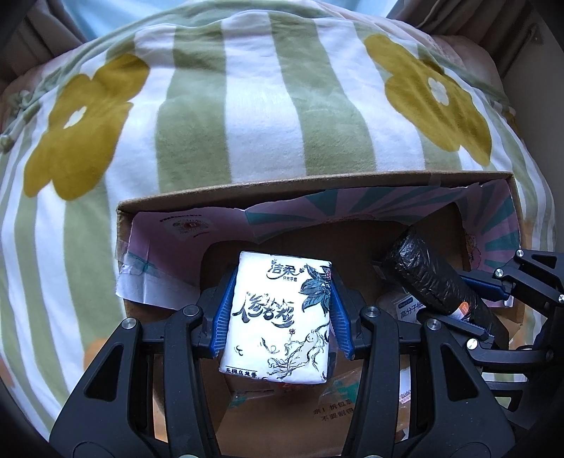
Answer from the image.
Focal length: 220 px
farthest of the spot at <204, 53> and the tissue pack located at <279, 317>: The spot at <204, 53>.
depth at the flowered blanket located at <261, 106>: 8 inches.
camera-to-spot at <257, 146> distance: 7 inches.
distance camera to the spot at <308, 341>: 3 inches.
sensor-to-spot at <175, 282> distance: 5 inches.
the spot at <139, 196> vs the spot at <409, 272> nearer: The spot at <409, 272>.
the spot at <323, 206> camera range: 5 inches.
